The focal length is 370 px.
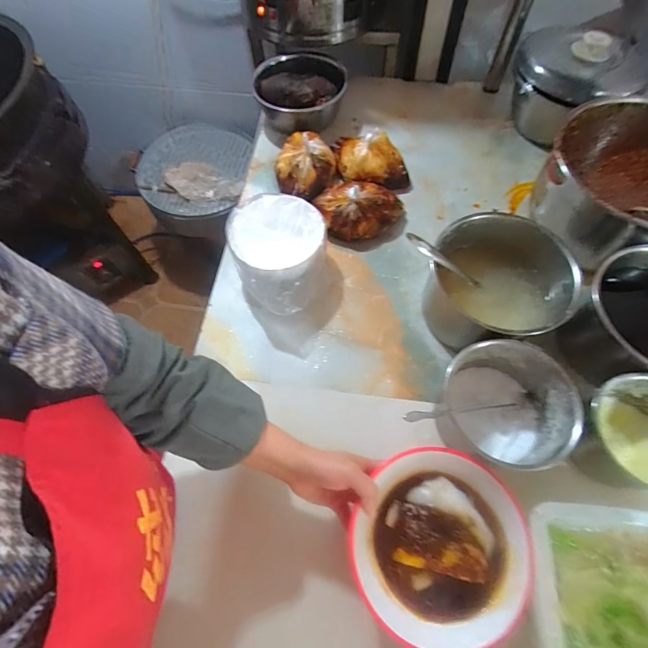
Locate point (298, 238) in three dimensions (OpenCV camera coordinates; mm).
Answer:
(-43, -143, 620)

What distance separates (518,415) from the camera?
539 millimetres

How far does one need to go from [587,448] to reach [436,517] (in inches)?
9.53

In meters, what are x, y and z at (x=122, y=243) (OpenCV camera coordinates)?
(-0.815, -0.325, 1.505)

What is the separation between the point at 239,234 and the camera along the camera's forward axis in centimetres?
60.8

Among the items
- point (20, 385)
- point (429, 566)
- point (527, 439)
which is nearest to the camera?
point (20, 385)

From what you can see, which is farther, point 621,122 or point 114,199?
point 114,199

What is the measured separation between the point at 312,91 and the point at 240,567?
86.0cm

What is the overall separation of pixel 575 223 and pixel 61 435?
0.72 metres

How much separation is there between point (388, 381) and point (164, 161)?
1.23 m

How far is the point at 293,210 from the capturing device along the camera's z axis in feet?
2.11

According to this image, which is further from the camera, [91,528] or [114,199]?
[114,199]

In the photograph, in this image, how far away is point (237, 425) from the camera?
0.41m

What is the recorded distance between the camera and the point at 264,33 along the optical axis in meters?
0.86

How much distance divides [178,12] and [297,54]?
61.7 centimetres

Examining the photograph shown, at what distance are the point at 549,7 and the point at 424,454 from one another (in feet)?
3.13

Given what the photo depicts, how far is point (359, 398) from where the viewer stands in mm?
575

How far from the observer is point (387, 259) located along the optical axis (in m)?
0.69

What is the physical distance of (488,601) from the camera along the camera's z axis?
408 millimetres

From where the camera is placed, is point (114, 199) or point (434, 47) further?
point (114, 199)

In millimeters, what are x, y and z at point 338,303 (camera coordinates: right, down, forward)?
(25, -35, 643)

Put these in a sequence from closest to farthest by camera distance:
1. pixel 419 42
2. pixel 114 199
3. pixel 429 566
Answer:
pixel 429 566 → pixel 419 42 → pixel 114 199

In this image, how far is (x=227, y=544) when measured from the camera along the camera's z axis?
0.50 m
